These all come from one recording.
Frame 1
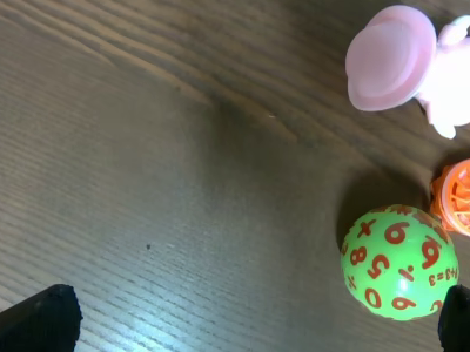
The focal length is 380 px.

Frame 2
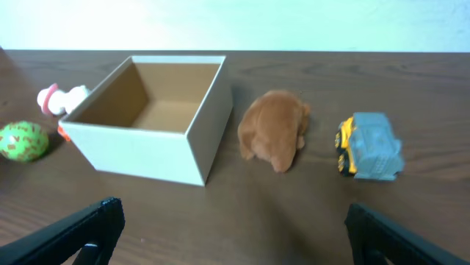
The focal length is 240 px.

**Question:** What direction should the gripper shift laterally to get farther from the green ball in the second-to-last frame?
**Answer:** Left.

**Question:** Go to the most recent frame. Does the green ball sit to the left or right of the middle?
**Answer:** Left.

